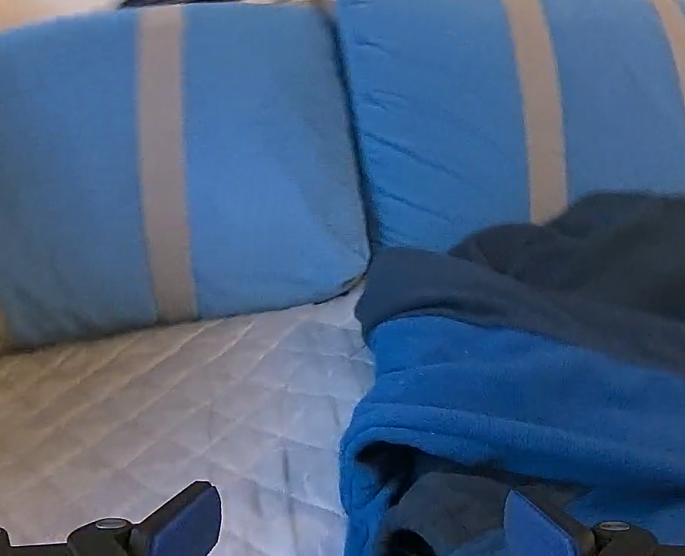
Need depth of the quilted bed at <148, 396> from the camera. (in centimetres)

The depth is 47.0 cm.

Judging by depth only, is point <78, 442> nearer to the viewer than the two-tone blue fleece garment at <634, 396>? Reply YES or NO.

NO

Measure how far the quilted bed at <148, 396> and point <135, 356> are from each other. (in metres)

The distance is about 0.070 m.

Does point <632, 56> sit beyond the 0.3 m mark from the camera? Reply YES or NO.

YES

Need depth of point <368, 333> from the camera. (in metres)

That's 0.420 m.

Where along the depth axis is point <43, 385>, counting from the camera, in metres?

About 0.486 m from the camera.

